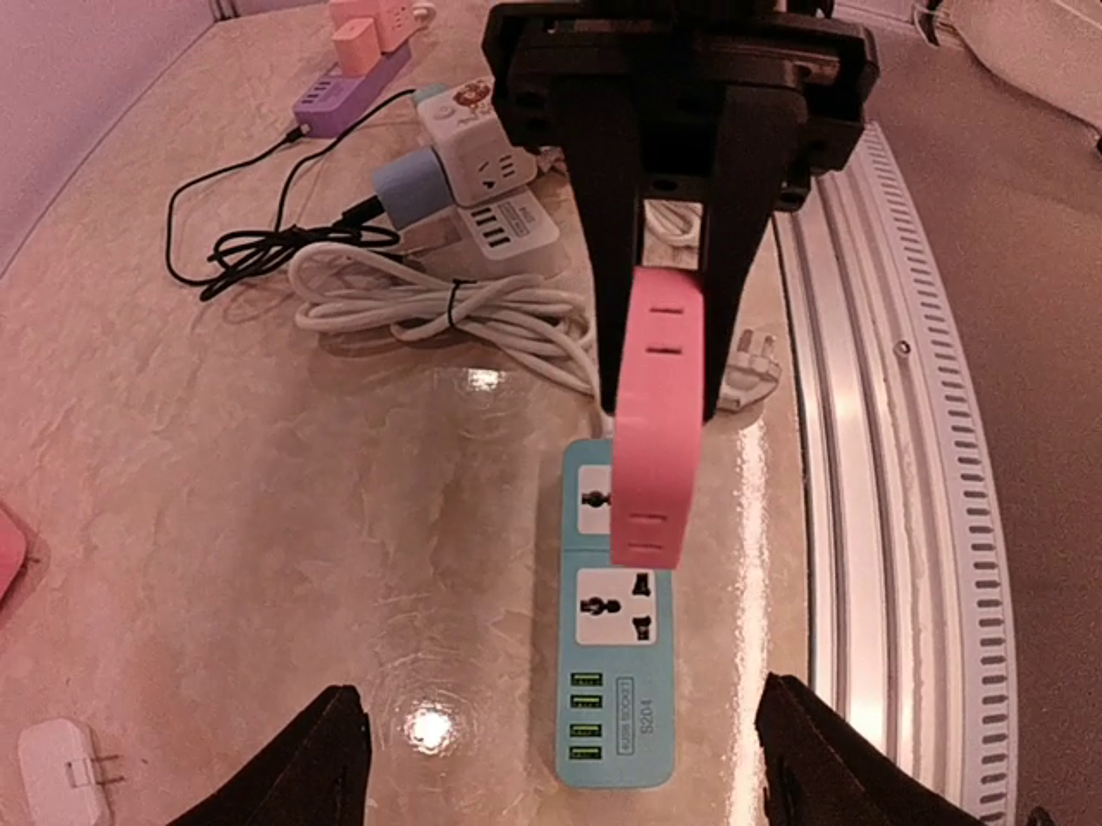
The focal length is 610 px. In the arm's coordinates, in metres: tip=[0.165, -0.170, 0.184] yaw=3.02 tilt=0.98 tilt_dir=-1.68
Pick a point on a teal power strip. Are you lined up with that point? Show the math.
Teal power strip: at (613, 740)
Where the gripper would land, going straight down: (571, 727)
Gap right in the picture ≈ 0.017 m
Gap up in the picture ≈ -0.006 m
Picture right, in the arm's axes = (cos(yaw), sin(yaw)) = (cos(3.02), sin(3.02)) = (-0.993, 0.121)
Picture up, in the arm's axes = (-sin(yaw), cos(yaw)) = (-0.121, -0.993)
Move = gap right × picture right + gap up × picture up = 0.017 × (-0.993, 0.121) + (-0.006) × (-0.121, -0.993) = (-0.016, 0.008) m
Target = tip + move = (0.165, -0.170) + (-0.016, 0.008) = (0.149, -0.162) m
Distance to move = √((-0.016)² + 0.008²) = 0.018 m
Lined up (within 0.02 m)? 0.018 < 0.02, so yes
